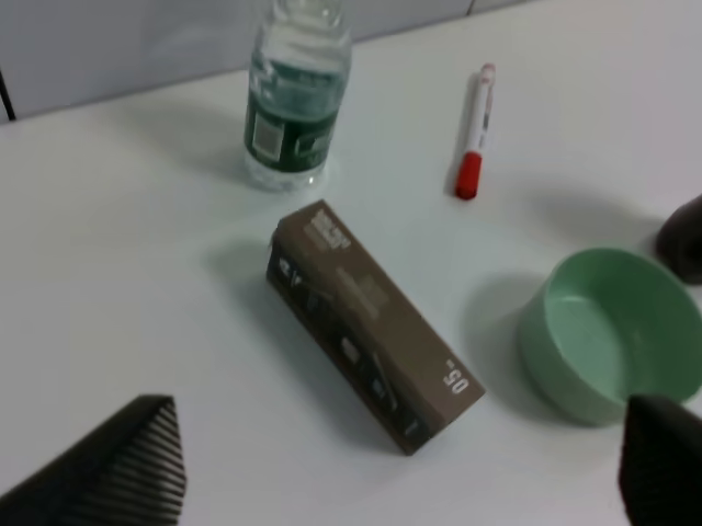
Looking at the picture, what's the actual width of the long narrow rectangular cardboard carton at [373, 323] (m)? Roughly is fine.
approximately 0.06 meters

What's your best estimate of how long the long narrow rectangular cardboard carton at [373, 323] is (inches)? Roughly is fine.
approximately 6 inches

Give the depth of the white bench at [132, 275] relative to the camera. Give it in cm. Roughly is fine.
approximately 40 centimeters

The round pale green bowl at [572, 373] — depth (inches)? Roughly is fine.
approximately 15 inches

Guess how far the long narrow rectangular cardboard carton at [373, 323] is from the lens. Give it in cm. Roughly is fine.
approximately 37 centimeters

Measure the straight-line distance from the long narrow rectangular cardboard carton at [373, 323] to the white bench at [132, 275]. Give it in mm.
approximately 148 millimeters

